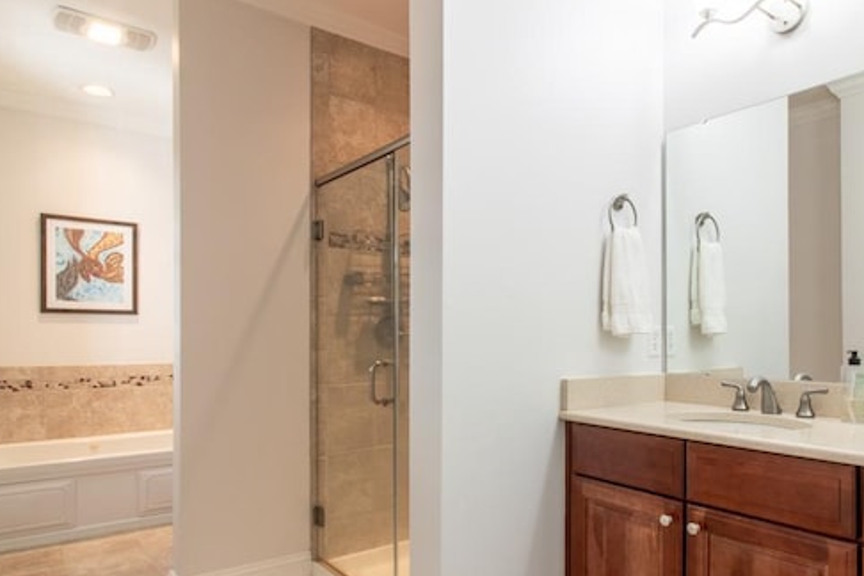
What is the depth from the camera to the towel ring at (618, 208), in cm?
199.8
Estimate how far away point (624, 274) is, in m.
1.928
